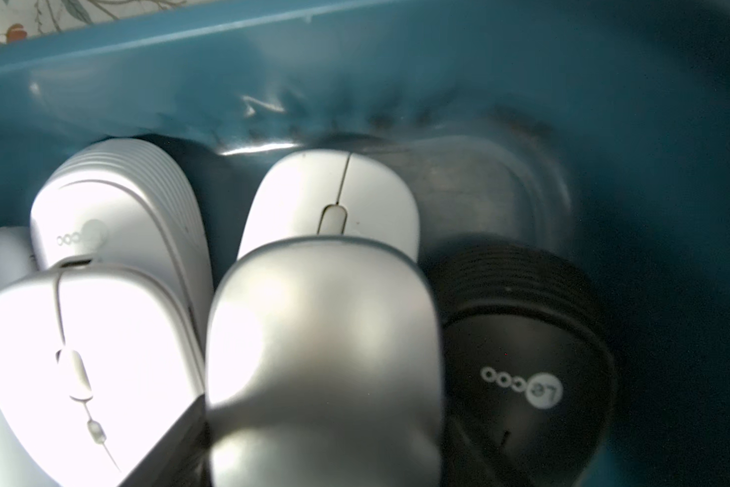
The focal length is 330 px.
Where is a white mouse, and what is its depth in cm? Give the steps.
Location: (333, 193)
Edges: (252, 203), (416, 206)
Apparent size = √((416 − 252)² + (206 − 203)²) = 164 px
Physical size ≈ 5.2 cm
Distance = focal length × physical size ÷ apparent size = 330 × 5.2 ÷ 164 = 10.5 cm
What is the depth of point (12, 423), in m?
0.114
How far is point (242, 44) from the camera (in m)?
0.073
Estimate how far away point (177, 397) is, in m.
0.110
